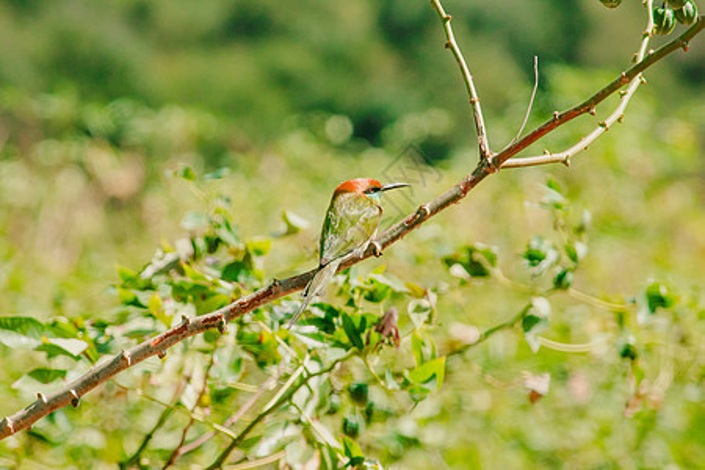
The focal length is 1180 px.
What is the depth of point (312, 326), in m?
1.179
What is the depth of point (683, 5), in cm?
110.0
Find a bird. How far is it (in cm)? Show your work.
Position in the image: (345, 231)
Endpoints: (290, 326), (375, 180)
Size in the image = √((375 − 290)² + (326 − 180)²) = 169 px
True size ≈ 15.9 cm
Distance from the camera = focal length × true size ÷ size in the image = 1180 × 15.9 ÷ 169 = 111.0 cm
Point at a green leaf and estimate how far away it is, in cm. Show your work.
Position in the image: (535, 320)
Endpoints: (531, 350), (539, 298)
Size in the image = √((539 − 531)² + (350 − 298)²) = 53 px
True size ≈ 5.6 cm
Distance from the camera = focal length × true size ÷ size in the image = 1180 × 5.6 ÷ 53 = 124.7 cm
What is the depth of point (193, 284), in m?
1.209
